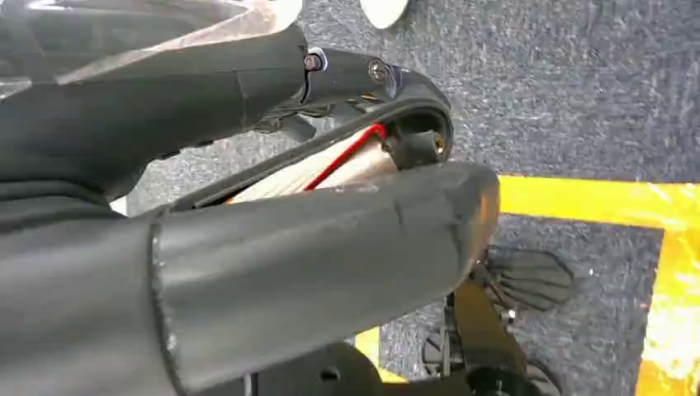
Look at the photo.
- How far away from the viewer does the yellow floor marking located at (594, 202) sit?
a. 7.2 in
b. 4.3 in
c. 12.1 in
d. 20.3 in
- d
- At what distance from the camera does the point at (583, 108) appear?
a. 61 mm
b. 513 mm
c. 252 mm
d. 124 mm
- b
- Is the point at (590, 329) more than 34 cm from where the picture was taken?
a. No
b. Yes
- b
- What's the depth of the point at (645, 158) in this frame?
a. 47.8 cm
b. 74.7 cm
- a
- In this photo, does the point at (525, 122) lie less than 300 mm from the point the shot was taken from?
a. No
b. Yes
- a
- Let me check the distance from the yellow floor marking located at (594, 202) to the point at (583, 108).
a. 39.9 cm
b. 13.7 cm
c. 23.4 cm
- b
